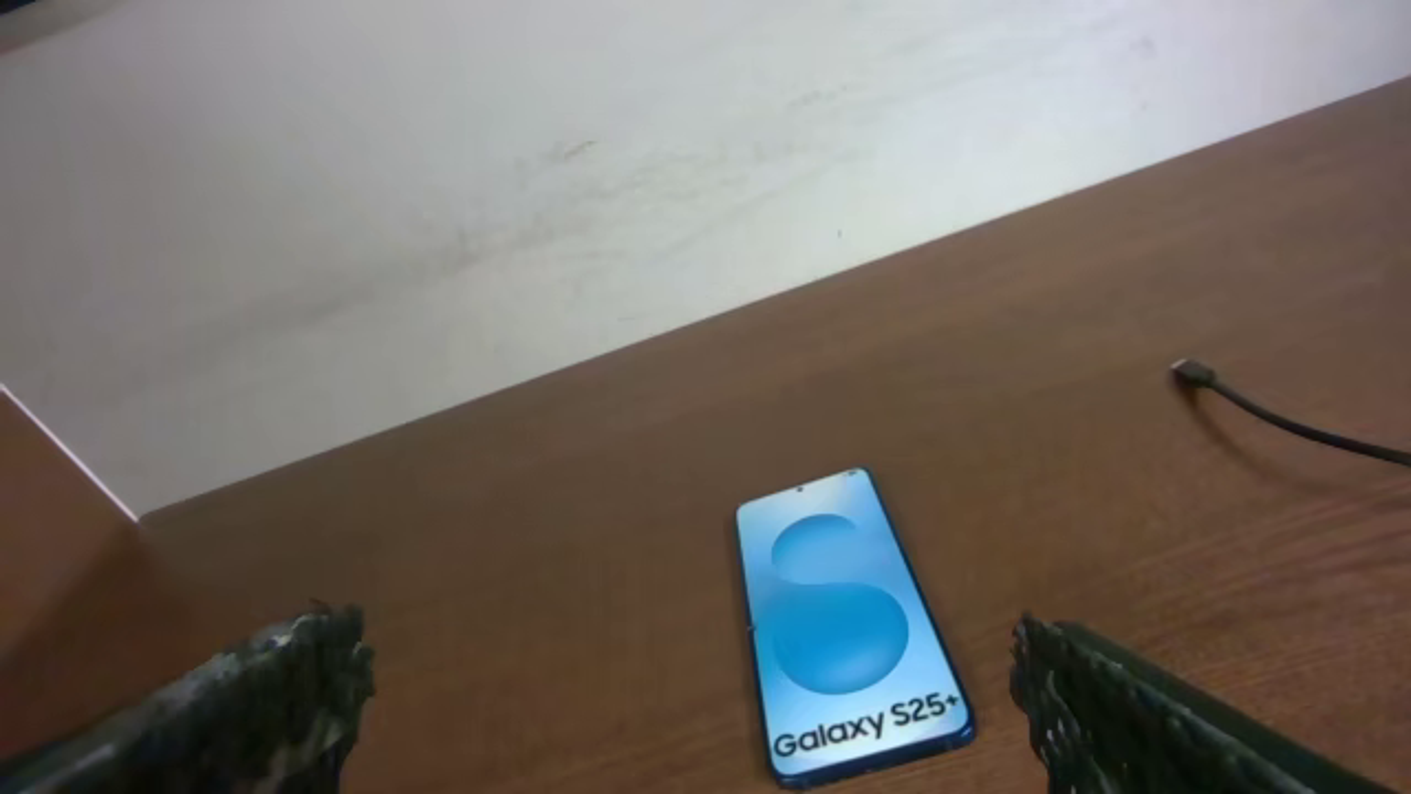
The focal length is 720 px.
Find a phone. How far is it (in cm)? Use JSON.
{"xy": [865, 704], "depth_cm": 26.7}
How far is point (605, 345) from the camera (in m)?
0.636
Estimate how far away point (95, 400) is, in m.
0.616
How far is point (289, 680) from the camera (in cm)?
8.4
